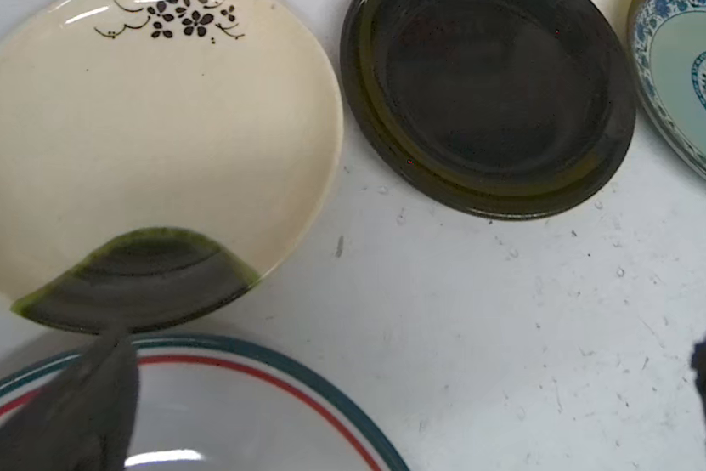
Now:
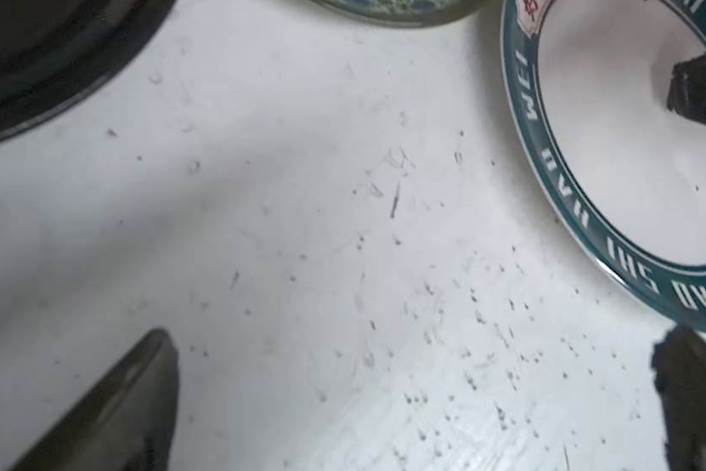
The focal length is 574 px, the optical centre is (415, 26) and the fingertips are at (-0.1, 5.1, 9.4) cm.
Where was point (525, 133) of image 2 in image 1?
out of view
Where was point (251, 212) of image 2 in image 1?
[656, 318]
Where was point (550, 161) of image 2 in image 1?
out of view
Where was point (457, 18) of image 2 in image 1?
out of view
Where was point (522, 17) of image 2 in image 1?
out of view
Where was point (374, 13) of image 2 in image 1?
out of view
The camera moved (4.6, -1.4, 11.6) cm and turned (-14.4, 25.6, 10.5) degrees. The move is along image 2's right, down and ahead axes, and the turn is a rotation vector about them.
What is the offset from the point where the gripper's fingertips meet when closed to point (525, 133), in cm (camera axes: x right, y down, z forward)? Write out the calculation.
In image 1: out of view, so can't triangulate
Estimated depth ≈ 21.4 cm
Right of the camera ≈ 4.1 cm
Down from the camera ≈ 3.7 cm
From the fingertips = (right, down, depth) - fingertips = (4.1, 3.7, 21.4) - (-0.1, 5.1, 9.4) = (4.2, -1.4, 12.0) cm
Between the fingers? no
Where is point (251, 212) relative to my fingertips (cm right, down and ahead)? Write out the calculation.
In image 1: (656, 318)
Lens distortion: small
Corrected for the turn = (656, 318) rotated by (14.4, -25.6, -10.5) degrees = (408, 118)
Shift in x = 408 - 251 = 157 px
Pixels from centre = 408 - 415 = -7 px
Depth = (focal length * move right - pixels from centre * move ahead) / shift = (574 * 4.6 - (-7) * 11.6) / 157 = (2640.4 - (-81.2)) / 157 = 2721.6 / 157 = 17.3 cm
Right of the camera ≈ -5.0 cm
Down from the camera ≈ 5.2 cm
From the fingertips = (right, down, depth) - fingertips = (-5.0, 5.2, 17.3) - (-0.1, 5.1, 9.4) = (-4.9, 0.1, 7.9) cm
Between the fingers? no
